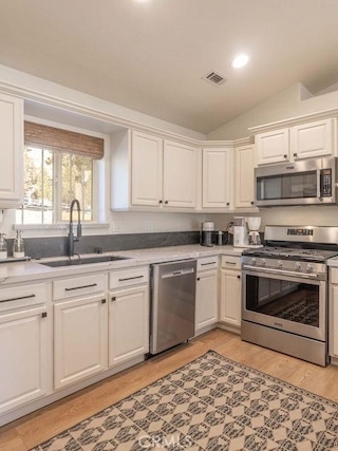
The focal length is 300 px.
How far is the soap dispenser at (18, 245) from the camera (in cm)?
236.5
